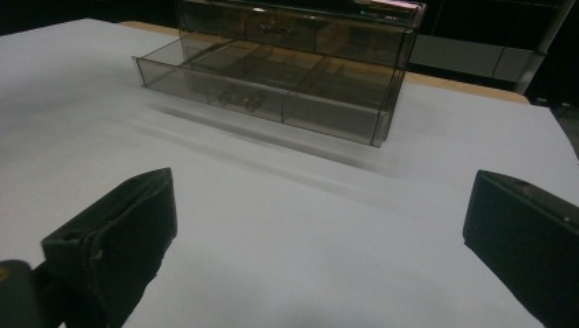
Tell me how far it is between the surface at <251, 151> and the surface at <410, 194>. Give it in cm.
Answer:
That's roughly 14 cm.
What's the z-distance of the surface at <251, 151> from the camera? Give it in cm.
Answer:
About 27 cm.
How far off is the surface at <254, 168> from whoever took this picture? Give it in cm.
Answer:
Somewhere near 25 cm.
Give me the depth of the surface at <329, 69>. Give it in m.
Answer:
The surface at <329, 69> sits about 0.27 m away.
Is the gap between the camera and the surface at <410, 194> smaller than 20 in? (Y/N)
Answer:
Y
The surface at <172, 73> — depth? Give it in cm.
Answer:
I'd say 26 cm.
